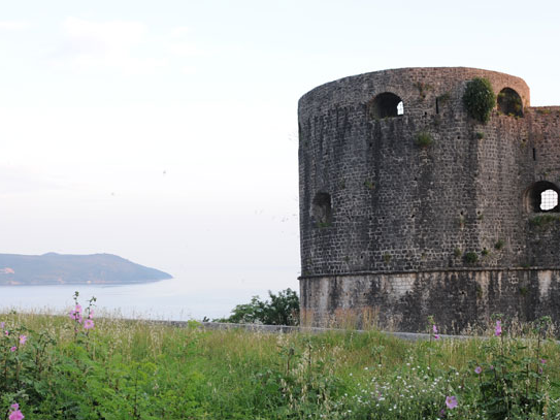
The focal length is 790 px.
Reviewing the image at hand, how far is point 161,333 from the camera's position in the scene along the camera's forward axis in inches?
514

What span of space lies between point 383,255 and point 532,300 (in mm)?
4370

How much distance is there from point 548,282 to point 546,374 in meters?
14.6

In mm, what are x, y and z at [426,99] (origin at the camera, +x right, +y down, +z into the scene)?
(4100, -3099, 22532)

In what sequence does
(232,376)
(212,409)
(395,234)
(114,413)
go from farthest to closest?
(395,234)
(232,376)
(212,409)
(114,413)

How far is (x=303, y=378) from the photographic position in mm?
8548

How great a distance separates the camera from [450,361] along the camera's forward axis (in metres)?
11.4

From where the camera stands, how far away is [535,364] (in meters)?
9.61

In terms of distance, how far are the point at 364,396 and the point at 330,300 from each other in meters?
14.6

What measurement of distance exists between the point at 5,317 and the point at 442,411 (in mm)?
10139

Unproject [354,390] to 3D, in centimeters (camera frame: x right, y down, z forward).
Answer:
(85, 207, 917)

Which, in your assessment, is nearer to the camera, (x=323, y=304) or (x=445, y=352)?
(x=445, y=352)

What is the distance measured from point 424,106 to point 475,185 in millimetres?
2613

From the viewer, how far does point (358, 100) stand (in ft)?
75.2

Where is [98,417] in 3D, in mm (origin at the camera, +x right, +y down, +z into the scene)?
(-1591, 1818, 6860)

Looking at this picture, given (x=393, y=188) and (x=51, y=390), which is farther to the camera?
(x=393, y=188)

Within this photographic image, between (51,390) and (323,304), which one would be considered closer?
(51,390)

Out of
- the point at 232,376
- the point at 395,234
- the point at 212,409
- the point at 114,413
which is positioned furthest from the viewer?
the point at 395,234

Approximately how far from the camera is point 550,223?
75.9 ft

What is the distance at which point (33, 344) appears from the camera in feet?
24.8

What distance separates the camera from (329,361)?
9665mm

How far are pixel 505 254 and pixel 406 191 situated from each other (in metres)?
3.32

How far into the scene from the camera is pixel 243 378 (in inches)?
402
